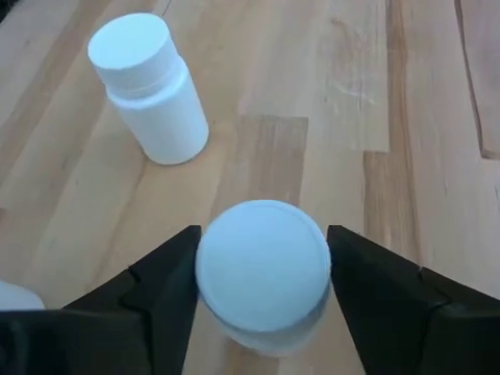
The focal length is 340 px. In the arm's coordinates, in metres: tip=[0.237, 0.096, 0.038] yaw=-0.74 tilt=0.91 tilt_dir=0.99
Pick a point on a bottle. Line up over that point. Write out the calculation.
Bottle: at (263, 265)
Where the gripper would land: (271, 243)
Offset right in the image: about -0.001 m
Offset up in the image: about -0.013 m
Image right, in the arm's axes = (cos(yaw), sin(yaw)) = (cos(-0.74), sin(-0.74)) = (0.738, -0.674)
Image up, in the arm's axes = (-sin(yaw), cos(yaw)) = (0.674, 0.738)
Move = offset right * image right + offset up * image up = -0.001 * (0.738, -0.674) + (-0.013) * (0.674, 0.738) = (-0.010, -0.009) m
Goal = tip + move = (0.237, 0.096) + (-0.010, -0.009) = (0.227, 0.087) m
Length of the move = sqrt((-0.010)^2 + (-0.009)^2) = 0.013 m
Lined up before the move (within 0.02 m)? 0.013 < 0.02, so yes
